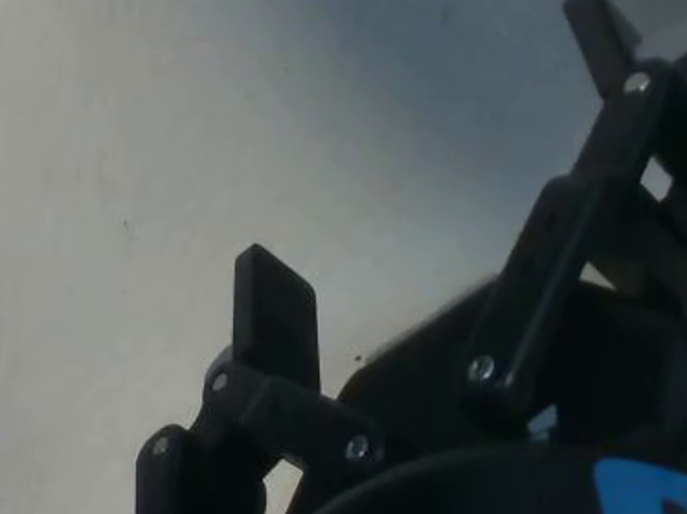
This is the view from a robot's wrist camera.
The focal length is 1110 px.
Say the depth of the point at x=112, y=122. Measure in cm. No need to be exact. Roughly 49 centimeters.
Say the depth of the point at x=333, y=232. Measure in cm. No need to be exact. Roughly 52 centimeters.
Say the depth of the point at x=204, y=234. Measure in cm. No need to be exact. Roughly 51 centimeters.
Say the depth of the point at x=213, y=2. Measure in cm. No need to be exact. Roughly 49 centimeters.
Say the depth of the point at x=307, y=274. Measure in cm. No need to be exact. Roughly 52 centimeters.
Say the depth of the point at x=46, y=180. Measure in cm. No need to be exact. Roughly 49 centimeters.
